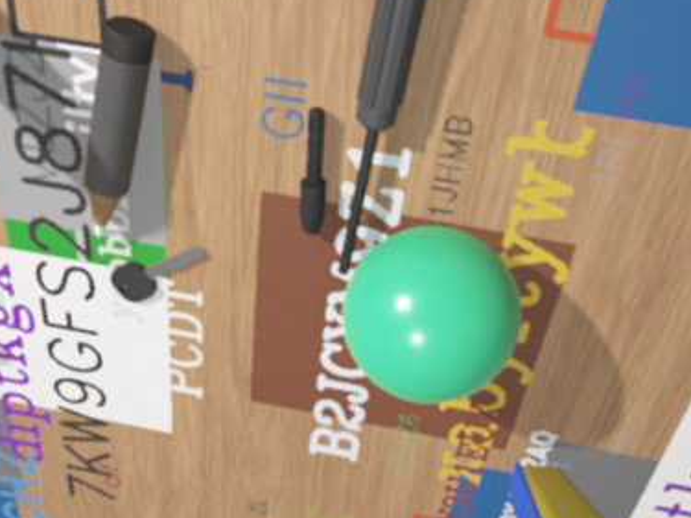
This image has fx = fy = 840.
- Give me the range from the camera to the surface at 378,284. Give it in cm. A rough figure will do. Return JSON.
- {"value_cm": 30}
- Say which is nearer to the lens: the screwdriver seen at 395,28 or the key seen at 144,277. Return JSON.
- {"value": "screwdriver"}
- Is the ball seen at 432,314 less than 20 centimeters away from where the picture was taken? Return JSON.
- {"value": false}
- Distance from camera: which is greater, the surface at 503,391 or the surface at 644,120? Return JSON.
- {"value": "surface at 503,391"}
- Checking: how far is the marker seen at 117,113 from my camera right now? Give it in cm. A rough figure will do. Return JSON.
- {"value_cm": 31}
